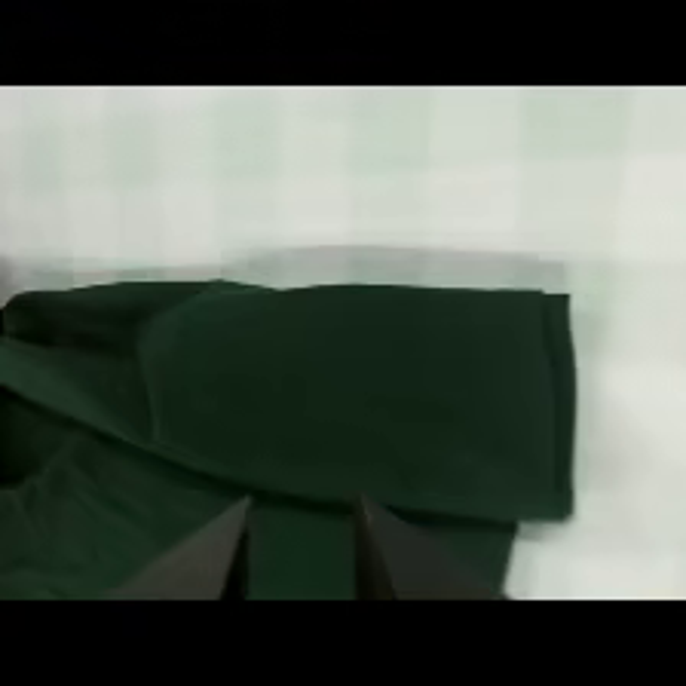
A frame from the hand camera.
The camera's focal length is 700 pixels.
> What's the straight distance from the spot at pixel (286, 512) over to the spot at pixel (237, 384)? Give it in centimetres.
7.0 cm
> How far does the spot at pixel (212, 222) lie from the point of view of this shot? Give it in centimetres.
37.2 cm
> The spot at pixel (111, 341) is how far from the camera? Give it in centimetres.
40.4 cm
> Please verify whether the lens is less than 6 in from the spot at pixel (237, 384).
No
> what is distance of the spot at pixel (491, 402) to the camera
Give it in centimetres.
29.5 cm
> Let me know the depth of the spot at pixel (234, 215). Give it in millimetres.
364 mm
